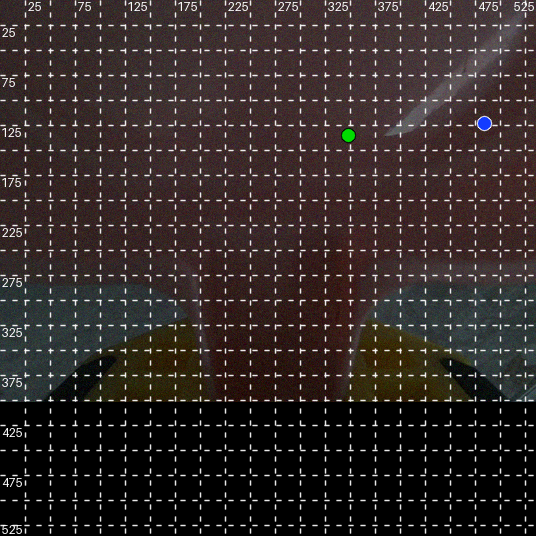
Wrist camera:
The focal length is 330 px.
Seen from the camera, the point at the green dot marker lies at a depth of 75 millimeters.
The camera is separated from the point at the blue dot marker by 73 millimeters.
